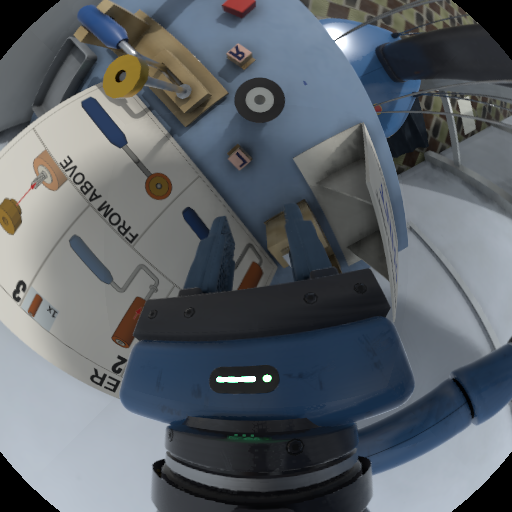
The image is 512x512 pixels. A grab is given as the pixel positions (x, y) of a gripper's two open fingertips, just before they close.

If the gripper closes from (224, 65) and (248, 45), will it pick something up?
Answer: Yes

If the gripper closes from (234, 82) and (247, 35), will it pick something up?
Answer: No

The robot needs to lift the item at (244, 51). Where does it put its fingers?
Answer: [[227, 67], [253, 48]]

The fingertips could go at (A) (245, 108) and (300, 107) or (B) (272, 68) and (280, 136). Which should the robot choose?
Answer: B

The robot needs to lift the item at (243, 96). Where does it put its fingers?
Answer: [[225, 99], [292, 109]]

